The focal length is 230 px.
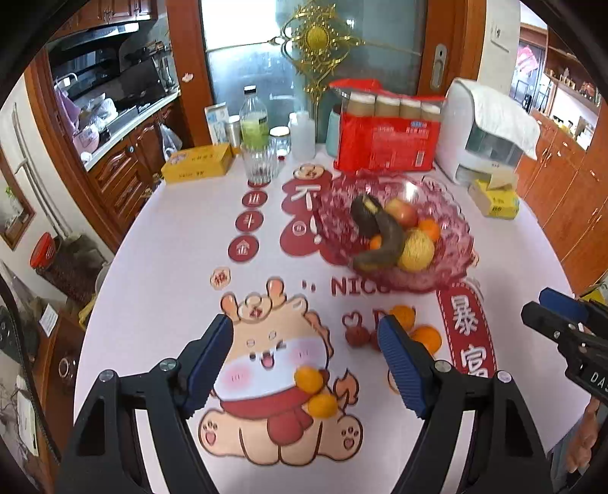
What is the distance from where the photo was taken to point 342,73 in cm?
48.7

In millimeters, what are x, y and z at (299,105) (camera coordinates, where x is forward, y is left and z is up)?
(580, 10, 444)

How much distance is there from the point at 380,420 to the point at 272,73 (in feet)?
2.573

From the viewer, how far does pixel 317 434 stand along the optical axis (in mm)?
225

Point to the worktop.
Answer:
(163, 289)

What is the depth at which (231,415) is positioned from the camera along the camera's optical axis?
237mm

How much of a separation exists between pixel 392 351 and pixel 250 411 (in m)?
0.237

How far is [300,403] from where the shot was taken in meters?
0.251

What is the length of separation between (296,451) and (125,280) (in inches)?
16.36

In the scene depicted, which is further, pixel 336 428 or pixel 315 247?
pixel 315 247

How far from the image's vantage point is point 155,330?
30.4 centimetres

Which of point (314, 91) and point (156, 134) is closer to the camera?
point (314, 91)

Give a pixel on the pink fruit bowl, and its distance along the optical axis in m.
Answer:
(452,213), 0.367 m

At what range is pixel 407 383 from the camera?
7.4cm

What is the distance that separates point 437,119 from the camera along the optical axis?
440 mm

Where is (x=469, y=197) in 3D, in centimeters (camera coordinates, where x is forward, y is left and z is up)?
(49.9, -44.9, 16.2)

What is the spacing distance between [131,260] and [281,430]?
1.366ft

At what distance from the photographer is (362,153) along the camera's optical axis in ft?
1.580

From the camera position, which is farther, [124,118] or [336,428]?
[124,118]
